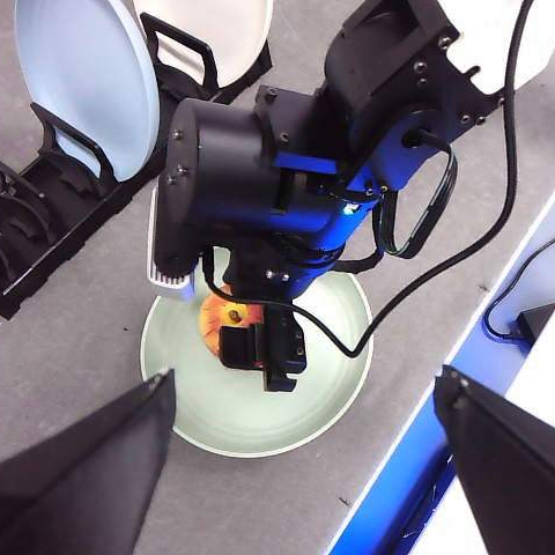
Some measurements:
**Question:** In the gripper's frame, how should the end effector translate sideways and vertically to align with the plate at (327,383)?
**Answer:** 18 mm to the right, then 166 mm down

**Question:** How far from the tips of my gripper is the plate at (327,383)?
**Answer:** approx 316 mm

